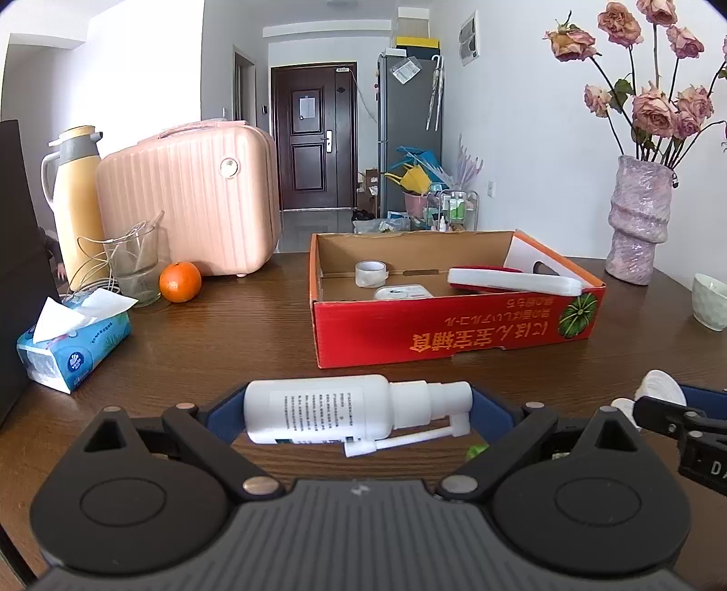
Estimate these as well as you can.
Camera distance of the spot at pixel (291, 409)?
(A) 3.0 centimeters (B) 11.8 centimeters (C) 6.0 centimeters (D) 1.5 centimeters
B

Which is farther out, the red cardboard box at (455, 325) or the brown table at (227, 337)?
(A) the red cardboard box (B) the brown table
B

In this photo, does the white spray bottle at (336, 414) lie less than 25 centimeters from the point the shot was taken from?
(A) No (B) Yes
B

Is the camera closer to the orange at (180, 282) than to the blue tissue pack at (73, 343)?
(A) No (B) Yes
A

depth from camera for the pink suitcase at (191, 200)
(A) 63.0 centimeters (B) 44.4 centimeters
B

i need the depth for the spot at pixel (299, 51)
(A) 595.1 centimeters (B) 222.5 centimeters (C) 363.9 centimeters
C

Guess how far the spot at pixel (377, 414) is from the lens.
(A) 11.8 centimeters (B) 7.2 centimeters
A

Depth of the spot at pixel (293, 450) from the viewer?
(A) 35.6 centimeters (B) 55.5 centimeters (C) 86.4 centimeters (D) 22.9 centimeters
D

